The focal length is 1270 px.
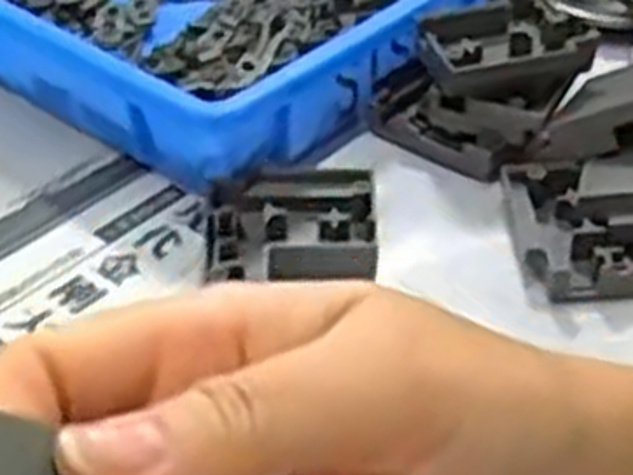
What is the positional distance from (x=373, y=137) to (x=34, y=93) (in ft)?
0.585

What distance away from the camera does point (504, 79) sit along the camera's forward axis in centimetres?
59.2

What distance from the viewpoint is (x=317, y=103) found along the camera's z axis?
0.615m

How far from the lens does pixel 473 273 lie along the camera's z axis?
575mm

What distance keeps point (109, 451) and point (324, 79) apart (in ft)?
1.421

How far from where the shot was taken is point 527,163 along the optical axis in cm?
59.5

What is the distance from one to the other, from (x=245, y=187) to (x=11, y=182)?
11.8 centimetres

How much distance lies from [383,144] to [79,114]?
0.155 m

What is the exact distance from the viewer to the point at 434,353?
0.706 ft

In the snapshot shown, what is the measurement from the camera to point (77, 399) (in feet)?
0.707

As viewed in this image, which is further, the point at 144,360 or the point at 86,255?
the point at 86,255

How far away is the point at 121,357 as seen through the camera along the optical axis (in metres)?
0.218

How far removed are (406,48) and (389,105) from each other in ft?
0.113

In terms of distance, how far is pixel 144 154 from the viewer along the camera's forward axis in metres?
0.615

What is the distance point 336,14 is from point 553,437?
19.69 inches

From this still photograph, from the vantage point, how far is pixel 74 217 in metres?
0.600

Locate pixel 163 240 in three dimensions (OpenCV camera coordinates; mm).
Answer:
(-70, 1, 584)

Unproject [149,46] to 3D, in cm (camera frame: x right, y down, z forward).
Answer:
(-9.4, -10.8, 71.1)

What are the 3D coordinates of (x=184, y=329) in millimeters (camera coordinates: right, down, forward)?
(-23, 16, 221)

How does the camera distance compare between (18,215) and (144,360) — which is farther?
(18,215)
